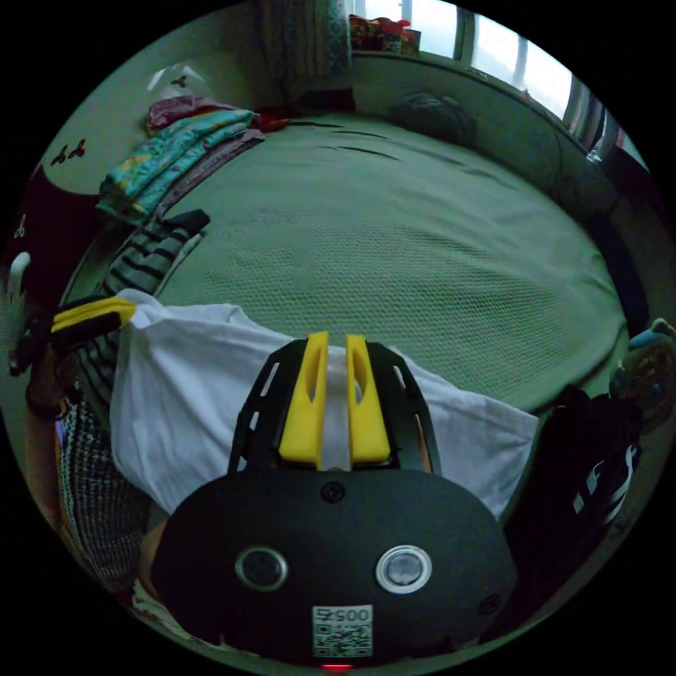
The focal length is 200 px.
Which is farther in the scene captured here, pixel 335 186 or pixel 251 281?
pixel 335 186

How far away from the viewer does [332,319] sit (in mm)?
220

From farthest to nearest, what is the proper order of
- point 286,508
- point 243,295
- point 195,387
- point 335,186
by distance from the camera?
point 335,186 > point 243,295 > point 195,387 > point 286,508

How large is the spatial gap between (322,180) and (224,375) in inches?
15.71

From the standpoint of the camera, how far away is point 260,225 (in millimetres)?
273

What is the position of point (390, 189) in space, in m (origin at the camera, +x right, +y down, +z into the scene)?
(0.098, -0.301, 0.313)

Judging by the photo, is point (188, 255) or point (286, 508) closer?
point (286, 508)

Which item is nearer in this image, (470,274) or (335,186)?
(470,274)

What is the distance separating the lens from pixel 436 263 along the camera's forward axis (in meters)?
0.247

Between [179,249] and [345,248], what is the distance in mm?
271

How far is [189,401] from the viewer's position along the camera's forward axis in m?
0.184

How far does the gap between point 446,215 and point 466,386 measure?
11.87 inches

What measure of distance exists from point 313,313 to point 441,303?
16.0 centimetres

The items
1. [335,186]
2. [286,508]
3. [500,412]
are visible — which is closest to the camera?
[286,508]

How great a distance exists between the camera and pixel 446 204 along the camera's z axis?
1.002 ft

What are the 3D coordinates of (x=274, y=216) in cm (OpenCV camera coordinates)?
(-11.0, -21.0, 28.1)

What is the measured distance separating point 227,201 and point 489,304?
0.515 m

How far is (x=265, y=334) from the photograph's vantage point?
0.683ft

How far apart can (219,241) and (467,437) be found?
1.412 ft

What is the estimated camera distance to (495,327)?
0.220m

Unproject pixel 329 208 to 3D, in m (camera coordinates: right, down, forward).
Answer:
(-0.019, -0.222, 0.285)

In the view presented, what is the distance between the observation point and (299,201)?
295 mm

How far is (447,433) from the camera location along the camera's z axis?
16.4 cm
